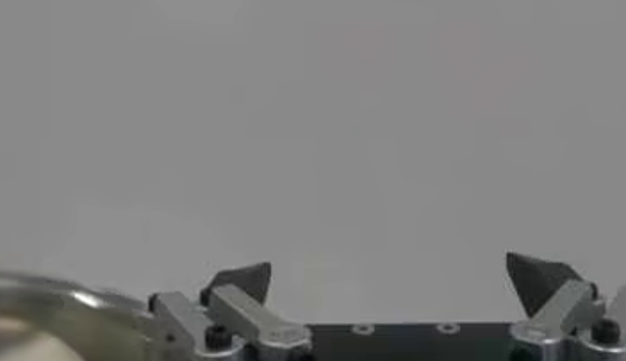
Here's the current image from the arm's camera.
Ranking the surface at (557,29) and the surface at (74,263) by depth, the farther comes out as the surface at (74,263).
The direct distance between the surface at (500,260) and the surface at (74,263) works out to 509 mm.
Of the pair the surface at (323,319) and the surface at (500,260), the one farther out is the surface at (323,319).
The distance from the camera to the surface at (307,227) comes out to 639 mm.
